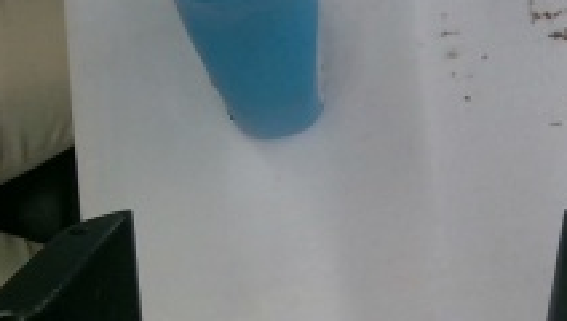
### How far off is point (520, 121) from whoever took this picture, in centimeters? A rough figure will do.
approximately 27 centimeters

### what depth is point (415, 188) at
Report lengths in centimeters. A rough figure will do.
approximately 27 centimeters

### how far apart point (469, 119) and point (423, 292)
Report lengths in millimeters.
approximately 83 millimeters

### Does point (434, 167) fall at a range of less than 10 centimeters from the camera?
no

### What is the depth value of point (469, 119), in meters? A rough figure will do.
approximately 0.27 meters

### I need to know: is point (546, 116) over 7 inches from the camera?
yes

